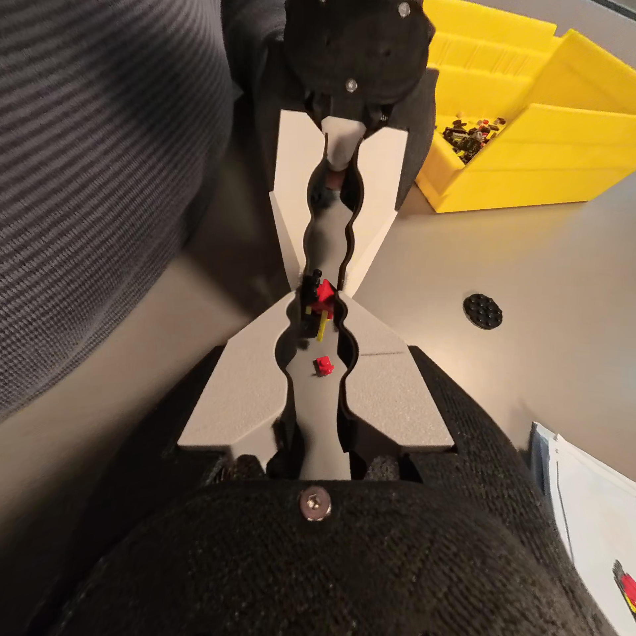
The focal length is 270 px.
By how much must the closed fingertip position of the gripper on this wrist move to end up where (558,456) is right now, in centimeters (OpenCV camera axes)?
(14.6, 9.7, 0.8)

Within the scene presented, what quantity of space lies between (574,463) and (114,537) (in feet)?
0.768

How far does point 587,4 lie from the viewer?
161.4 centimetres

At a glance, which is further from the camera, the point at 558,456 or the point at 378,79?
the point at 558,456

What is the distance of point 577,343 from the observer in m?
0.229

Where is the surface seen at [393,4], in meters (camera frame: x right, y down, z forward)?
(0.036, -0.152, 0.129)

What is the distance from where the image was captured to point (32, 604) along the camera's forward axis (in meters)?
0.101

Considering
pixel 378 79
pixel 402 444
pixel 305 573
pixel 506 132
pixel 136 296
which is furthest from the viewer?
pixel 506 132

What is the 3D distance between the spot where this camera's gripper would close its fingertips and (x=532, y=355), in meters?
0.186

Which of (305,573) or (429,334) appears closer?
(305,573)

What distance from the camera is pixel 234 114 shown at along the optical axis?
0.282 metres

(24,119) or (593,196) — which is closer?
(24,119)

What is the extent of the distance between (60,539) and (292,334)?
0.128 m

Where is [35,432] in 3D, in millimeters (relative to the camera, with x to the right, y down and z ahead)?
(-131, 53, 124)

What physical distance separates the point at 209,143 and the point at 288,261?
94 mm

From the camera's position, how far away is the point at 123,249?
12.6cm

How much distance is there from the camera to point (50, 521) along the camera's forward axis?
112 millimetres

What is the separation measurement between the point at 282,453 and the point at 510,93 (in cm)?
55.0

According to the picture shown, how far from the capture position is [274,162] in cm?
14.2

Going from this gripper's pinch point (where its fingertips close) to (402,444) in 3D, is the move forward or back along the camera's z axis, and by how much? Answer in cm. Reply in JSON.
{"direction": "back", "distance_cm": 8.9}

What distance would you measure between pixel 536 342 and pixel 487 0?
8.458 ft

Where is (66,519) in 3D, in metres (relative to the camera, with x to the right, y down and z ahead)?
(-0.107, 0.085, 0.113)

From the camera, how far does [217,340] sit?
0.536ft

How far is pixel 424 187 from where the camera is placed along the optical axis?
0.271m

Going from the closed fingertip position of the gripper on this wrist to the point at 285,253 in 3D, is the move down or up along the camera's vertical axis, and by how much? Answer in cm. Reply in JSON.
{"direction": "up", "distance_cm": 2.3}

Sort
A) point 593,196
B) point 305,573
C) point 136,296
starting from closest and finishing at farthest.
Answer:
point 305,573 < point 136,296 < point 593,196
